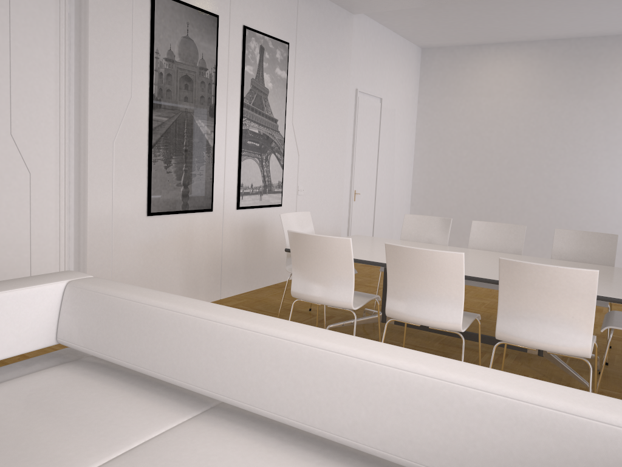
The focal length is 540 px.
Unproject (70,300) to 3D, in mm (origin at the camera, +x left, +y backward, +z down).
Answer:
(955, -2137, 311)

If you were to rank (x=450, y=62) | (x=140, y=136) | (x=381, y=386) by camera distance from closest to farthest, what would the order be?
(x=381, y=386) < (x=140, y=136) < (x=450, y=62)

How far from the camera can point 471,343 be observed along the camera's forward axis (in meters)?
4.34

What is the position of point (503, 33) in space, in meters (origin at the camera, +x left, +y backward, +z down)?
(-2.96, -8.28, -2.89)

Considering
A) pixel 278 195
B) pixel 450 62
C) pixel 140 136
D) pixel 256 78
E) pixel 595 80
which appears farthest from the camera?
pixel 450 62

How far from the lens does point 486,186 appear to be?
915 cm

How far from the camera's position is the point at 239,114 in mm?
5257

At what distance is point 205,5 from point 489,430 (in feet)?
14.4

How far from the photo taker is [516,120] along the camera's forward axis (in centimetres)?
883

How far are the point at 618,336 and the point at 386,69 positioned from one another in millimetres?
5239

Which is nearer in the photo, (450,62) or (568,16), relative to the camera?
(568,16)

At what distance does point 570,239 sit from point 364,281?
252 cm

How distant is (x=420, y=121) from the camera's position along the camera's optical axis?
9.68 meters

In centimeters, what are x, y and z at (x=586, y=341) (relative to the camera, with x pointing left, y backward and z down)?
(-140, -274, 61)

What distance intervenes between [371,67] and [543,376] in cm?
547

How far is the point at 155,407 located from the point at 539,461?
1.21m

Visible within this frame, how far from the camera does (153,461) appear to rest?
4.92ft

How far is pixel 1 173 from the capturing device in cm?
353

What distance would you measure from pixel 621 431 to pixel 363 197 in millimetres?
7011

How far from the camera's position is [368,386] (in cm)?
146

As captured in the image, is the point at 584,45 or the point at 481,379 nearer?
the point at 481,379

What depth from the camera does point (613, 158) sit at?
815cm

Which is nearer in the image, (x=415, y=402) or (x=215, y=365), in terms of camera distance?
(x=415, y=402)
